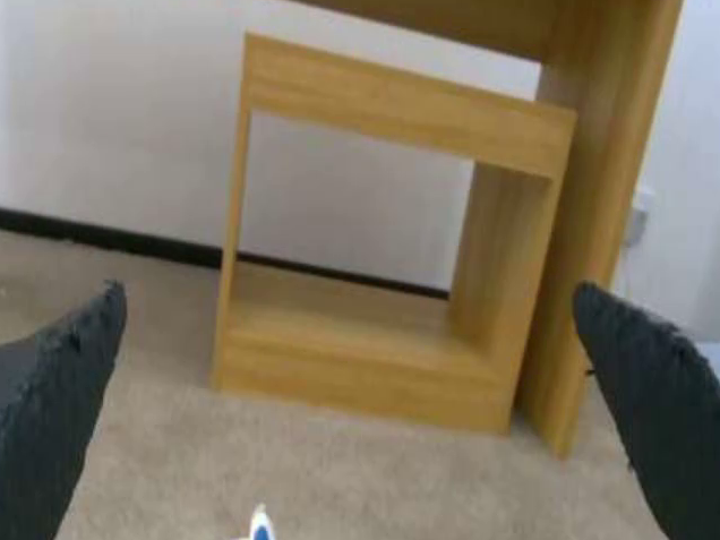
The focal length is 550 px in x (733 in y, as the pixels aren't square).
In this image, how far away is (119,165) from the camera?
140.1 cm

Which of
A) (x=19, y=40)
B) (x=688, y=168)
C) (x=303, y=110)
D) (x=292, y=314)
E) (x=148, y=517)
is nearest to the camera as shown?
(x=148, y=517)

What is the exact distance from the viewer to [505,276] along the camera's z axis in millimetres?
1096

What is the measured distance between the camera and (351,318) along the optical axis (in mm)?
1128

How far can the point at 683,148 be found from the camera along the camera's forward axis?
1.671 m

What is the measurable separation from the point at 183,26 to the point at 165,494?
991mm

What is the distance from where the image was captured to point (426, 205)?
1.560 m

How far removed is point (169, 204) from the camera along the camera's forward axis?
1.438 meters

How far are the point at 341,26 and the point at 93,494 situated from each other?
1.090 meters

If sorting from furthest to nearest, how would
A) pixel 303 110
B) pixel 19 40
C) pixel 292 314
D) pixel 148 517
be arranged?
pixel 19 40 > pixel 292 314 > pixel 303 110 > pixel 148 517

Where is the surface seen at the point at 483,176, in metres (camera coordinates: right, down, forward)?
(0.276, -0.157, 1.270)

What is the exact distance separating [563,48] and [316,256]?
2.343 ft

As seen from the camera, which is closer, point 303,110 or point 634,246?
point 303,110

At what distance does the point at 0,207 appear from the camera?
135.4cm

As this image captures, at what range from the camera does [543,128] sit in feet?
3.175

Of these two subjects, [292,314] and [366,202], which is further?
[366,202]

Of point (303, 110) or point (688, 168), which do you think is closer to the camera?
point (303, 110)

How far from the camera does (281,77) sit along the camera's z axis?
88.3 centimetres

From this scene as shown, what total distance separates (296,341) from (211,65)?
0.716m

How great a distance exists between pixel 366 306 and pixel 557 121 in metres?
0.476

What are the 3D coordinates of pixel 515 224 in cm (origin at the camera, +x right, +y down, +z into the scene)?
(29.5, -6.3, 107.9)

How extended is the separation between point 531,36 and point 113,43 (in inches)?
39.56

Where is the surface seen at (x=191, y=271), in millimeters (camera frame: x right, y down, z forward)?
(-450, 3, 1421)
